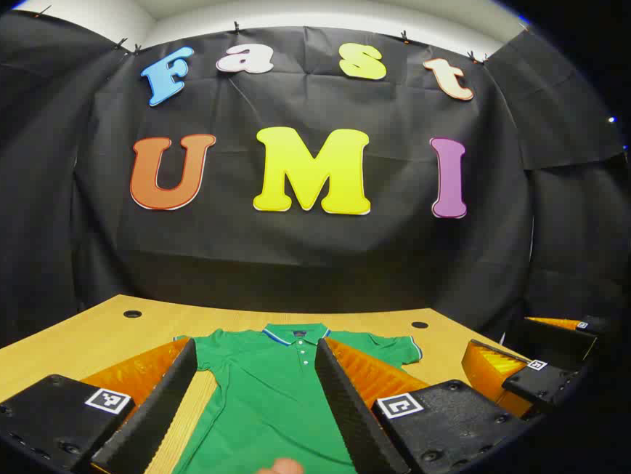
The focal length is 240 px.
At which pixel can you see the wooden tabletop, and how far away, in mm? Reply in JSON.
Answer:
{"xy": [88, 339], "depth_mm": 279}

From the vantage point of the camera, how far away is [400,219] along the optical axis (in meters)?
0.711

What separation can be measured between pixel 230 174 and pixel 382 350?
697 millimetres

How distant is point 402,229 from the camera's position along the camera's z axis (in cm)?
71.3

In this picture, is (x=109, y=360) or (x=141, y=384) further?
(x=109, y=360)

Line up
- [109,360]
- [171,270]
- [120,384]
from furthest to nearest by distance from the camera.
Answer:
[171,270]
[109,360]
[120,384]

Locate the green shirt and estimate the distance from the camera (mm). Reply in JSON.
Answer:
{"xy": [269, 407], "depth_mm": 271}

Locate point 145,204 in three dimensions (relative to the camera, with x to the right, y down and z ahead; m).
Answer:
(-0.547, -0.125, 0.605)

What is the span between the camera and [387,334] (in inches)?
21.99

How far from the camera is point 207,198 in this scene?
648mm

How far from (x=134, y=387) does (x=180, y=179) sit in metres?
0.741

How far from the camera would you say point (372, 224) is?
0.700 metres

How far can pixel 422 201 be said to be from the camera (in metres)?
0.719

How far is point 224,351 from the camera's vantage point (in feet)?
1.333

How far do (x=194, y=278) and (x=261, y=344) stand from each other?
33.2 cm

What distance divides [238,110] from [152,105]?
14.34 inches

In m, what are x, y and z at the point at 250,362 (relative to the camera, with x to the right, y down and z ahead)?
(-0.112, 0.283, 0.386)

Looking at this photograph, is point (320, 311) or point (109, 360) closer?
point (109, 360)

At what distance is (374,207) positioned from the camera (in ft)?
2.306
